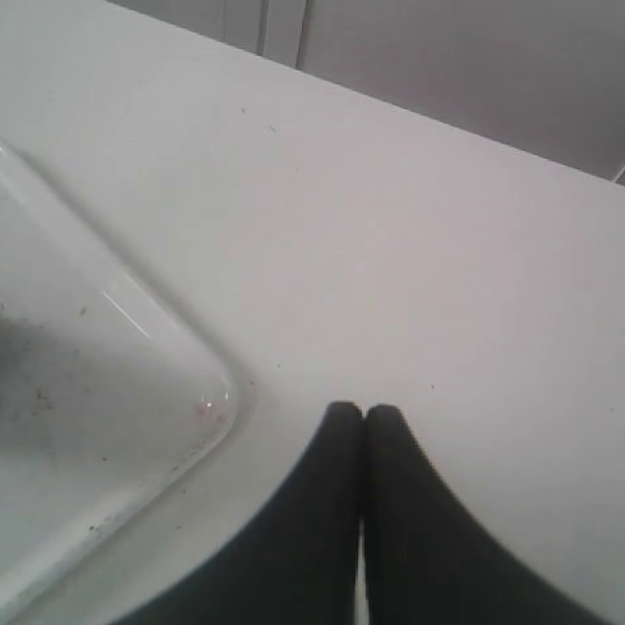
Question: Tell me how much farther the gripper must advance to line up with the tray at pixel (98,397). Answer in a sentence.
Answer: It's 187 mm.

Question: The tray at pixel (98,397), left or right of the fingertips, and how much? Answer in a sentence.
Answer: That's 132 mm to the left.

